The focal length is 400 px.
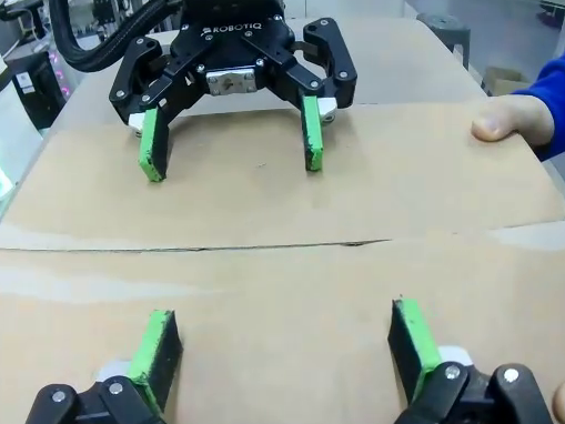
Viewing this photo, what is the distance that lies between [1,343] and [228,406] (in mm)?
105

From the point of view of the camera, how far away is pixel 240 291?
0.525ft

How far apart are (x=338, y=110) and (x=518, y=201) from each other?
136 mm

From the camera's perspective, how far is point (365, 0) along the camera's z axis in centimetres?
298.5

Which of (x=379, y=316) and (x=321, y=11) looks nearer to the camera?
(x=379, y=316)

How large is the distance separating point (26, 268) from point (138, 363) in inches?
4.04

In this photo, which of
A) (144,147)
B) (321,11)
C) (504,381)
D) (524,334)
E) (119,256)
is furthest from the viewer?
(321,11)

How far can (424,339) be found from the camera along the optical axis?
117 millimetres

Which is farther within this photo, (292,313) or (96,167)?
(96,167)

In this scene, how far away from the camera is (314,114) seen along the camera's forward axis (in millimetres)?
223

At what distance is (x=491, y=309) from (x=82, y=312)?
17.0 cm

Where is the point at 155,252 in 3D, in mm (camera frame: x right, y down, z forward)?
(-61, 20, 186)

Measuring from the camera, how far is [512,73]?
1805 millimetres

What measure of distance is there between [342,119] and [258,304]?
6.20 inches

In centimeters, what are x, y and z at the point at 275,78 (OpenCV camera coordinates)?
(-0.4, -8.6, 25.0)

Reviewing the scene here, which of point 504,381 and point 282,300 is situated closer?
point 504,381

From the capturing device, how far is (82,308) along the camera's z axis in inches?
6.07

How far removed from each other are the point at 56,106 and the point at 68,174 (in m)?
1.896

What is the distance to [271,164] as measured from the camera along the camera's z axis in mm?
238

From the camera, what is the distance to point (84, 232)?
0.200 metres

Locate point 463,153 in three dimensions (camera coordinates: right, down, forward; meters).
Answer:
(0.116, -0.037, 0.239)

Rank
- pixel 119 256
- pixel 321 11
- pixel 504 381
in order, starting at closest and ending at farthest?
pixel 504 381 → pixel 119 256 → pixel 321 11

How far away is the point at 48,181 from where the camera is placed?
0.218 meters
